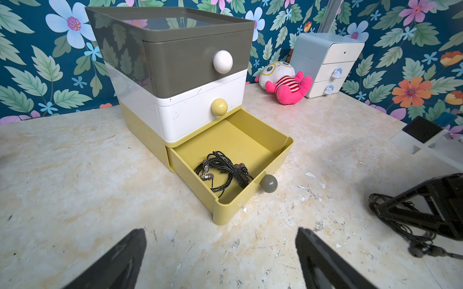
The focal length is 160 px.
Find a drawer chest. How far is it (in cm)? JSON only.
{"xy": [325, 53], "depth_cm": 47.6}
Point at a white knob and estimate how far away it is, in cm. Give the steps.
Location: (222, 61)
Endpoints: (213, 62), (232, 62)
Size in the image = 232 − 213 = 19 px
Physical size ≈ 2.8 cm
Distance from the camera = focal length × physical size ÷ size in the image = 160 × 2.8 ÷ 19 = 23.6 cm
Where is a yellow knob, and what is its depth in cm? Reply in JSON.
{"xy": [219, 106], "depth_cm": 27.3}
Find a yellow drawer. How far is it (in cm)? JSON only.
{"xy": [249, 141], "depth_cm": 38.0}
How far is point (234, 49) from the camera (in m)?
0.253
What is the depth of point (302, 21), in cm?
64.1
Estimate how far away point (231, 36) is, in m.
0.237
